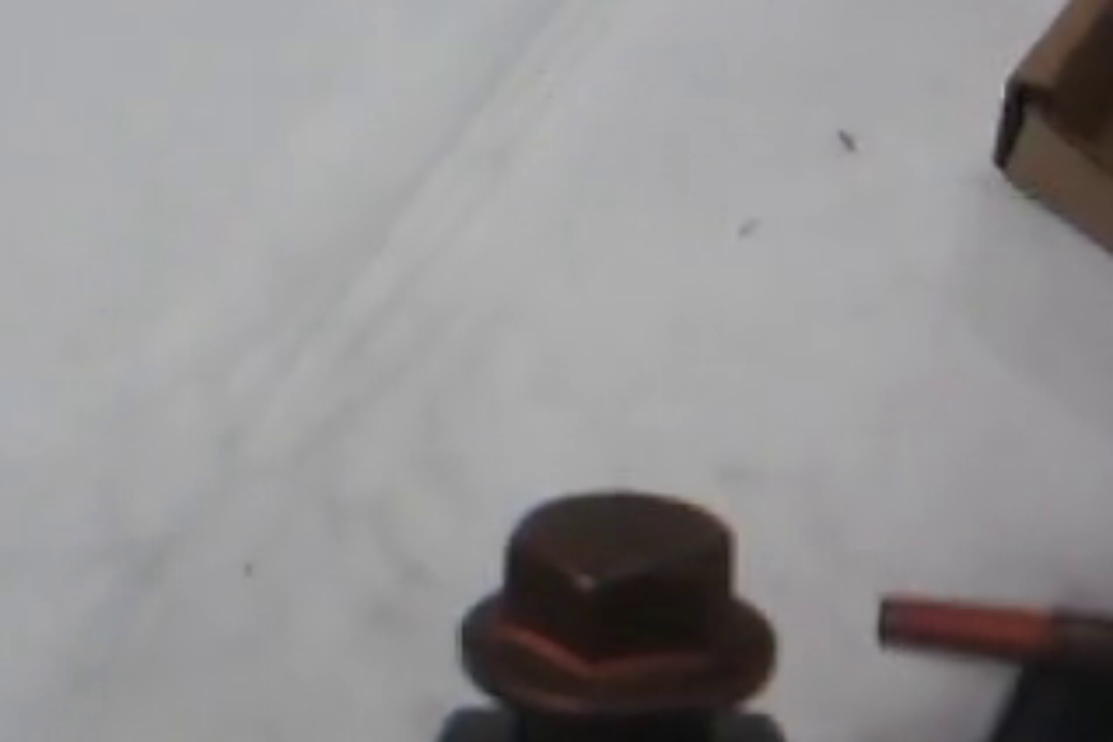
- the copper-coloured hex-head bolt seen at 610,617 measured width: 18 mm
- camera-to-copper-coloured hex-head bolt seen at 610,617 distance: 109 mm
